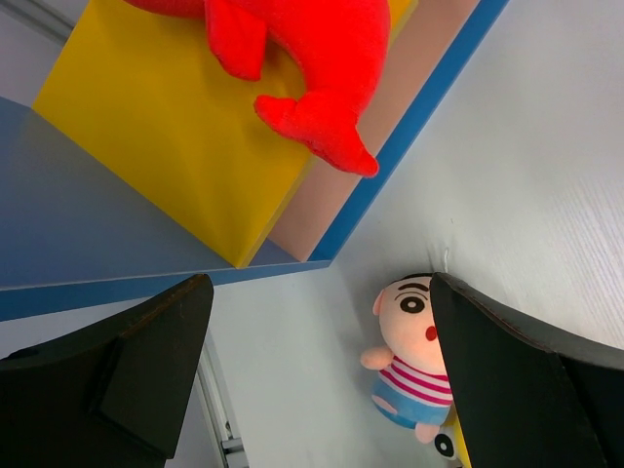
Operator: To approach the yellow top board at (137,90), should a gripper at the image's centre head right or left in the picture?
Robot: left
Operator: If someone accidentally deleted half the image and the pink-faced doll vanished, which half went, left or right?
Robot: right
